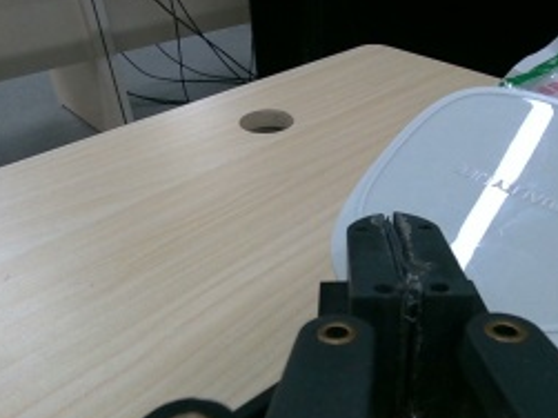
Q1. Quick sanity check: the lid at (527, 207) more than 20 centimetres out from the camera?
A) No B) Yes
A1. A

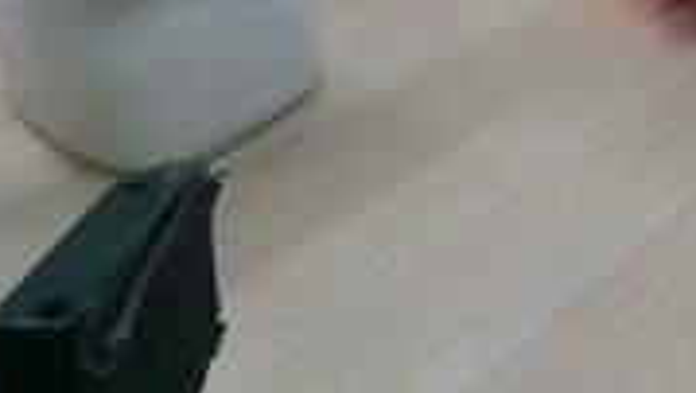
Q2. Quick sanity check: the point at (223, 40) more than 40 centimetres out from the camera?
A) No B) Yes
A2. A

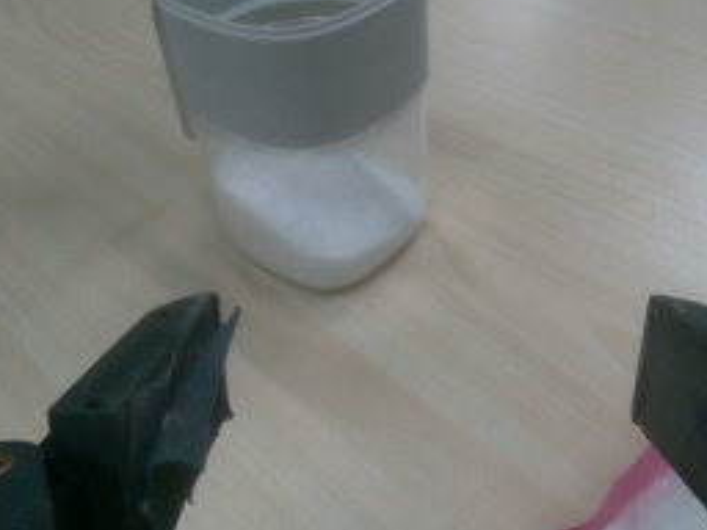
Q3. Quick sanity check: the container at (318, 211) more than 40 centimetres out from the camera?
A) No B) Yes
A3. A

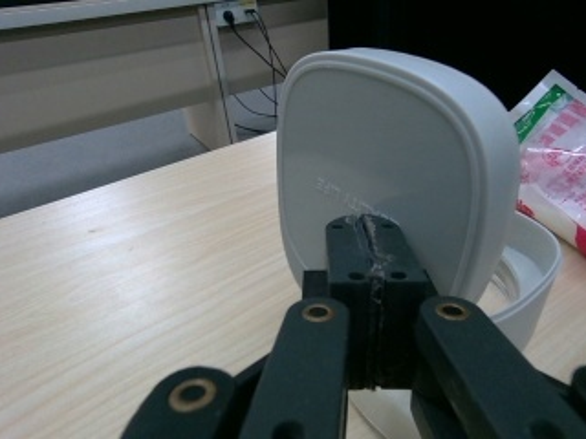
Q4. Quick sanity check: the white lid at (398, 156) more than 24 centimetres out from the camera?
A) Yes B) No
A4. B

